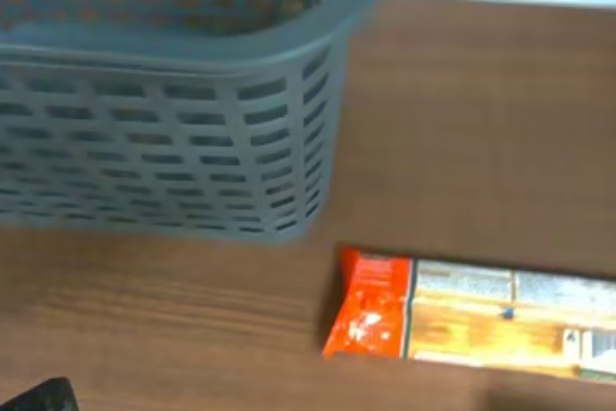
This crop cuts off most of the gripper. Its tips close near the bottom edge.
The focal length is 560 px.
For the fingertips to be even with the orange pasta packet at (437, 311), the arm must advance 28.8 cm.
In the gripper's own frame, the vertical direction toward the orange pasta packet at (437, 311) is down.
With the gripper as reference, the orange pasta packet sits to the right.
